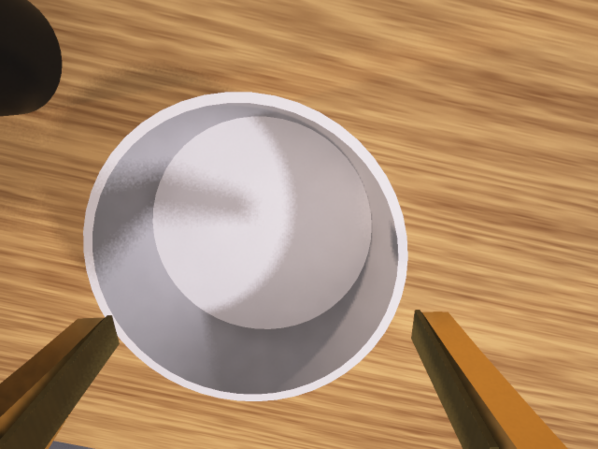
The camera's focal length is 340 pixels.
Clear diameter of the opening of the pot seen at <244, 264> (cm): 10.5
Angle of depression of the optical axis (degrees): 76
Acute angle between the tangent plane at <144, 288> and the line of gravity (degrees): 2
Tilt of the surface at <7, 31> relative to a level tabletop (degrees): 82
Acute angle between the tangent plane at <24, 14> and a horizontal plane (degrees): 82
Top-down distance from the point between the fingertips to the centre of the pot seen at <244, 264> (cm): 1.3
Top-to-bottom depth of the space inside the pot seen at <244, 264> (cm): 4.4
